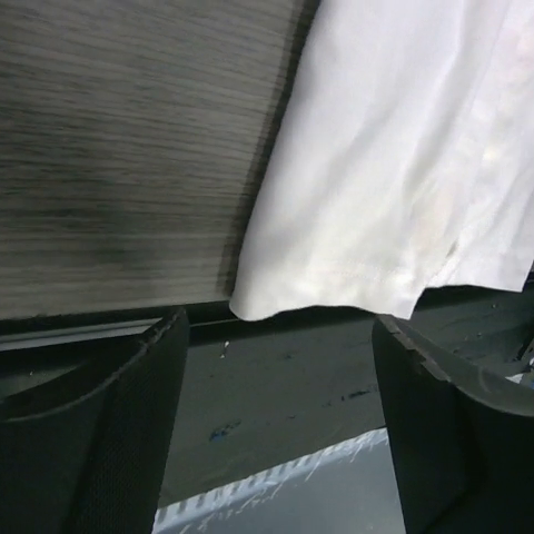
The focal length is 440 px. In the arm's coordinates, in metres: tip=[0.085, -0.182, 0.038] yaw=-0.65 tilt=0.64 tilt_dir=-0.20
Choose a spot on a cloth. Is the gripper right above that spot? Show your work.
Cloth: at (444, 121)
Spot straight below the gripper: (249, 287)
Gap right in the picture ≈ 0.095 m
Gap up in the picture ≈ 0.047 m
Picture right, in the arm's axes = (cos(yaw), sin(yaw)) = (cos(-0.65), sin(-0.65)) = (0.796, -0.605)
Picture up, in the arm's axes = (-sin(yaw), cos(yaw)) = (0.605, 0.796)
Move = gap right × picture right + gap up × picture up = 0.095 × (0.796, -0.605) + 0.047 × (0.605, 0.796) = (0.104, -0.020) m
New position = tip + move = (0.085, -0.182) + (0.104, -0.020) = (0.189, -0.202) m
Distance to move = √(0.104² + (-0.020)²) = 0.106 m
Lined up (within 0.02 m)? 0.106 ≥ 0.02, so no
